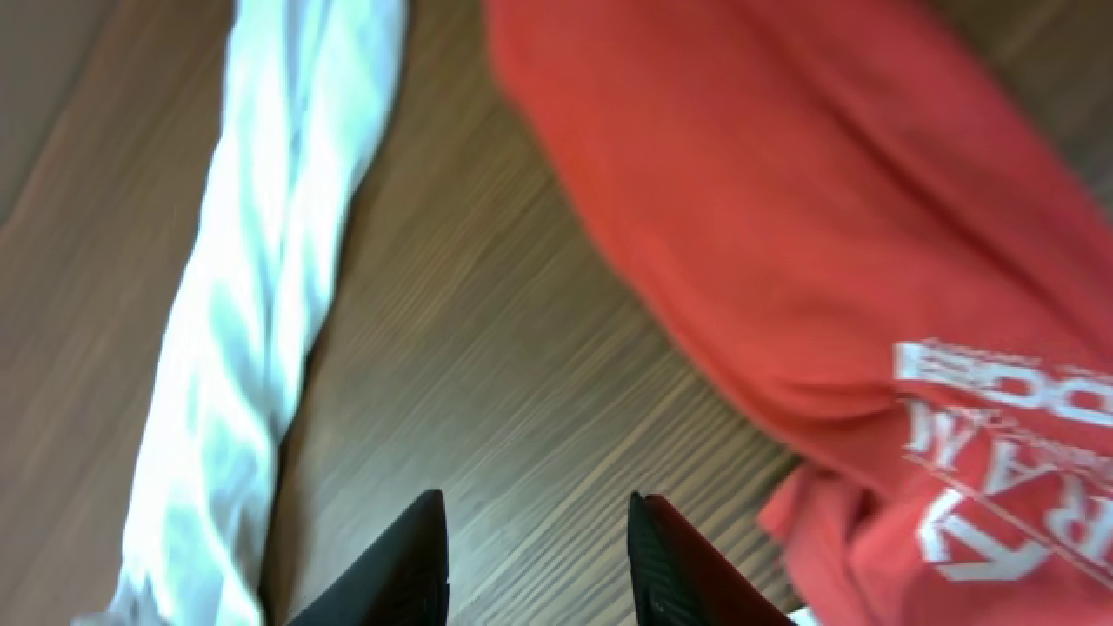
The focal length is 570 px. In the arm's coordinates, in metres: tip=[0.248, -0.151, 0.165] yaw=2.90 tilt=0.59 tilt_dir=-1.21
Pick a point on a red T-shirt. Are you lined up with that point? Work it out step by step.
Red T-shirt: pixel (840, 218)
Where the gripper would land: (688, 404)
Gap right in the image ≈ 0.062 m
Gap up in the image ≈ 0.077 m
Image right, in the arm's axes = (cos(yaw), sin(yaw)) = (cos(2.90), sin(2.90)) = (-0.971, 0.239)
Image up, in the arm's axes = (-sin(yaw), cos(yaw)) = (-0.239, -0.971)
Move = gap right × image right + gap up × image up = 0.062 × (-0.971, 0.239) + 0.077 × (-0.239, -0.971) = (-0.079, -0.060) m
Goal = tip + move = (0.248, -0.151) + (-0.079, -0.060) = (0.169, -0.211) m
Distance to move = √((-0.079)² + (-0.060)²) = 0.099 m
Lined up (within 0.02 m)? 0.099 ≥ 0.02, so no
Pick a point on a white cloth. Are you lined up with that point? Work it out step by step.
White cloth: pixel (315, 49)
Where the gripper would land: (688, 404)
Gap right in the image ≈ -0.213 m
Gap up in the image ≈ 0.201 m
Image right, in the arm's axes = (cos(yaw), sin(yaw)) = (cos(2.90), sin(2.90)) = (-0.971, 0.239)
Image up, in the arm's axes = (-sin(yaw), cos(yaw)) = (-0.239, -0.971)
Move = gap right × image right + gap up × image up = -0.213 × (-0.971, 0.239) + 0.201 × (-0.239, -0.971) = (0.159, -0.246) m
Goal = tip + move = (0.248, -0.151) + (0.159, -0.246) = (0.407, -0.397) m
Distance to move = √(0.159² + (-0.246)²) = 0.293 m
Lined up (within 0.02 m)? 0.293 ≥ 0.02, so no
